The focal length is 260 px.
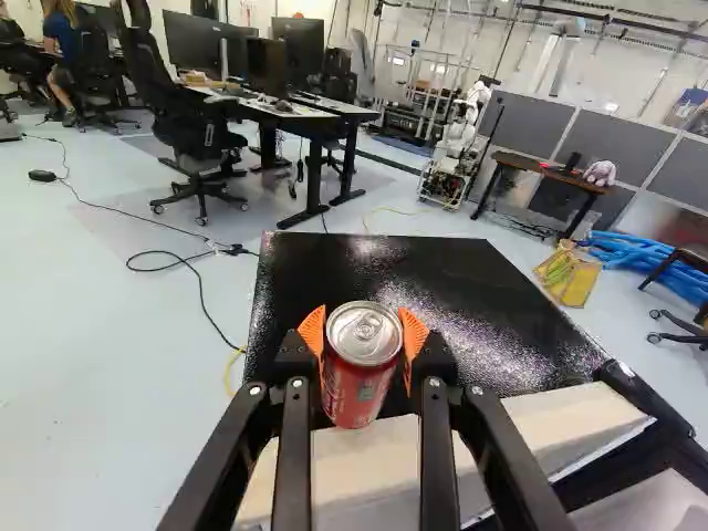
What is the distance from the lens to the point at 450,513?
0.258 feet

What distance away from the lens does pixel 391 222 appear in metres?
2.484

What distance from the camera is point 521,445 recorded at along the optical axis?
0.321 ft

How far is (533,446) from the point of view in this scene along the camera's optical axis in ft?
0.801

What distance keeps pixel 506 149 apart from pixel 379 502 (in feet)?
11.789

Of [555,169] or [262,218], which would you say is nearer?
[262,218]

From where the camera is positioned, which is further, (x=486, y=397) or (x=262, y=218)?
(x=262, y=218)

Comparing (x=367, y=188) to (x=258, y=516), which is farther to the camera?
(x=367, y=188)

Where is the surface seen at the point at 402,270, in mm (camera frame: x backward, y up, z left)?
(-454, 10, -64)

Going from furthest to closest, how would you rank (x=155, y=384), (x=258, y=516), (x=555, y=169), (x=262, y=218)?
(x=555, y=169), (x=262, y=218), (x=155, y=384), (x=258, y=516)

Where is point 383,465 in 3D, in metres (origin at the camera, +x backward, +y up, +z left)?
(-0.219, -0.157, -0.015)

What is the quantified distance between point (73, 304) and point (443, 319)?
1639 mm

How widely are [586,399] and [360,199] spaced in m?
2.678

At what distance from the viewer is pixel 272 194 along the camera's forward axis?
2.504 metres

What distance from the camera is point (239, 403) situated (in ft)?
0.382

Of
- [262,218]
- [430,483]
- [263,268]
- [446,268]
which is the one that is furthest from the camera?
[262,218]

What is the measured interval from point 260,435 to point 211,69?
2.760 metres

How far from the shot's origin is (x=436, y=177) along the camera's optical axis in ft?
9.781

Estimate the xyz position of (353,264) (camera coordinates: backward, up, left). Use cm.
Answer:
(-44.7, 1.9, 1.9)

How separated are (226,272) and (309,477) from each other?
1.639 m

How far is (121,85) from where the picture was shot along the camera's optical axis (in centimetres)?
342.5

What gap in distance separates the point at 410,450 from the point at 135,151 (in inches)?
149.72

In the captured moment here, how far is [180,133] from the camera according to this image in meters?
1.535
